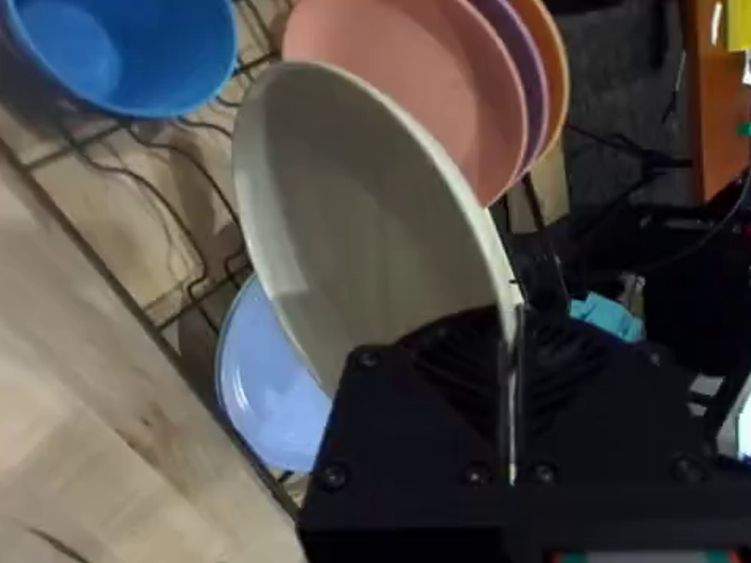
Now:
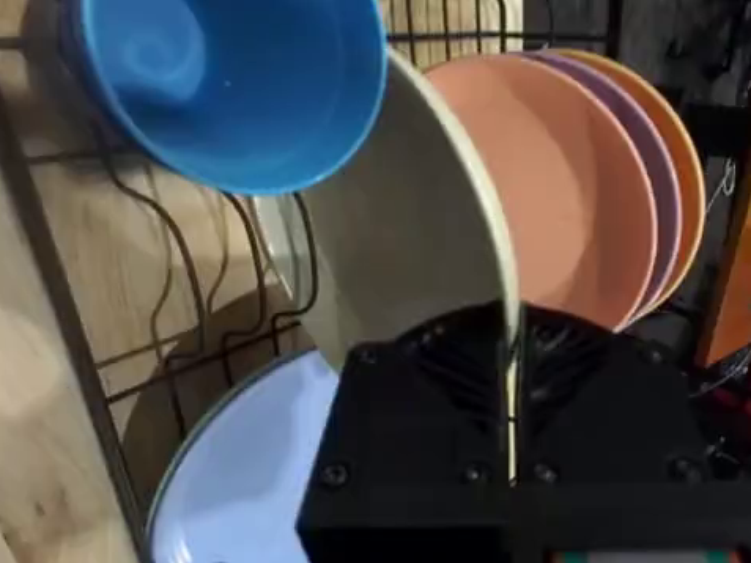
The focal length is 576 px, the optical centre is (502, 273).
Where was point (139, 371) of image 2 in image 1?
[172, 305]
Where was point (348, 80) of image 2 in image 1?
[211, 21]
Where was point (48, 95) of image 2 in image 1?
[19, 115]
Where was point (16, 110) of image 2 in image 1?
[2, 134]
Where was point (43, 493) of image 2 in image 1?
[143, 409]
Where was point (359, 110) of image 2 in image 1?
[225, 39]
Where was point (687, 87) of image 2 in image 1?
out of view
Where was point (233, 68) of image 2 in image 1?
[138, 46]
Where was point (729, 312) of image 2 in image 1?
[712, 143]
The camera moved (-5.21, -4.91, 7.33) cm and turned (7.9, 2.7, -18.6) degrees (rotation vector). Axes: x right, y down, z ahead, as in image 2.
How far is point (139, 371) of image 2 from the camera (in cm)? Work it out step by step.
Same point in image 1: (172, 305)
Lens distortion: small
With the camera's turn undone = (172, 305) rotated by (-7.9, -2.7, 18.6) degrees = (128, 270)
Parallax in y = 270 − 371 = -101 px
Pixels from centre = 270 − 273 = -3 px
Depth = (focal length × move down − pixels from centre × move ahead) ÷ parallax = (576 × (-4.91) − (-3) × 7.33) ÷ (-101) = (-2828.16 − (-21.99)) ÷ (-101) = -2806.17 ÷ (-101) = 27.8 cm
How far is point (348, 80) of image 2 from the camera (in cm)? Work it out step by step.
Same point in image 1: (211, 21)
Lens distortion: small
With the camera's turn undone = (211, 21) rotated by (-7.9, -2.7, 18.6) degrees = (275, 26)
Parallax in x = 275 − 348 = -73 px
Pixels from centre = 275 − 502 = -227 px
Depth = (focal length × move right − pixels from centre × move ahead) ÷ parallax = (576 × (-5.21) − (-227) × 7.33) ÷ (-73) = (-3000.96 − (-1663.91)) ÷ (-73) = -1337.05 ÷ (-73) = 18.3 cm
